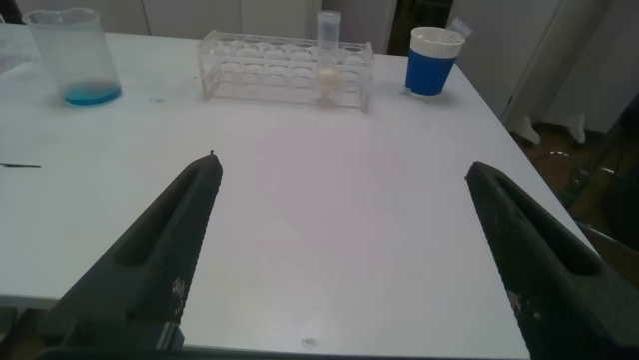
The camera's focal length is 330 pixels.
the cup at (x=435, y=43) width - 6.5 centimeters.
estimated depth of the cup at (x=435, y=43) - 45.1 centimeters.
